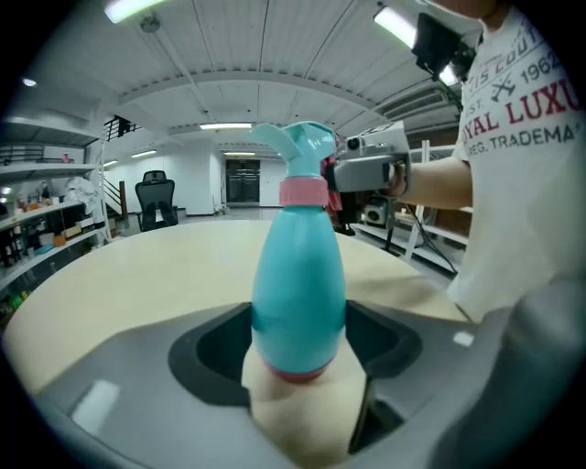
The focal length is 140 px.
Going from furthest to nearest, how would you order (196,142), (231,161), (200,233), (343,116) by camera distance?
(231,161), (196,142), (343,116), (200,233)

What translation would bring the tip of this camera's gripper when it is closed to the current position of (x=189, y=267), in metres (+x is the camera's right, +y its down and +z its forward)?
(-0.252, 0.022, 0.155)

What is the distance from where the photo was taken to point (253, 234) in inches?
18.99

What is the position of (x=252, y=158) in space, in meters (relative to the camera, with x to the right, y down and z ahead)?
(-1.838, -3.144, 5.217)

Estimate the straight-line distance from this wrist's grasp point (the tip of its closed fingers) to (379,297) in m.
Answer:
0.171

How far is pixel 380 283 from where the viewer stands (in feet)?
0.778

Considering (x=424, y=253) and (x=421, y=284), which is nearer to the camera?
(x=421, y=284)

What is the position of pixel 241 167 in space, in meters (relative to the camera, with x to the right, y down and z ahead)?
(-2.310, -2.816, 5.255)

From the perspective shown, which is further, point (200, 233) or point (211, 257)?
point (200, 233)

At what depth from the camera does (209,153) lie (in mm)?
4078

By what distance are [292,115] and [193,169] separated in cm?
388.9

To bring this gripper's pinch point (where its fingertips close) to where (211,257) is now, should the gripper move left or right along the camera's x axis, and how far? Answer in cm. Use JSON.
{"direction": "left", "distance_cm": 22.2}

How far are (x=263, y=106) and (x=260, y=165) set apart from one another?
9.797ft

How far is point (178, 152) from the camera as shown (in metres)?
3.654

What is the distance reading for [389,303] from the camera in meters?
0.185

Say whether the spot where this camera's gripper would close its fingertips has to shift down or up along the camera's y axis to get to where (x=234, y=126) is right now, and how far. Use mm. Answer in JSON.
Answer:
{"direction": "up", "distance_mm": 2556}

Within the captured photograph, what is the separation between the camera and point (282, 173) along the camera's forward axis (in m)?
5.537

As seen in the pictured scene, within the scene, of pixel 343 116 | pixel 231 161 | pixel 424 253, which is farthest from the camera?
pixel 231 161

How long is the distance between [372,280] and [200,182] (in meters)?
5.857

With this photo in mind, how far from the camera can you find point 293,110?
8.541ft

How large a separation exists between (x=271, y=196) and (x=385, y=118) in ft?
15.667

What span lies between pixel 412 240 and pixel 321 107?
3285 mm

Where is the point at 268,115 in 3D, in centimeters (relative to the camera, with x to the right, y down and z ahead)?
(-69.8, -299.8, 283.8)

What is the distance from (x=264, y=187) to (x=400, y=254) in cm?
528.7

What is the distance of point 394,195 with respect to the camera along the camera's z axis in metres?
0.169

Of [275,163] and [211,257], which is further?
[275,163]

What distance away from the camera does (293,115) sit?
9.368 feet
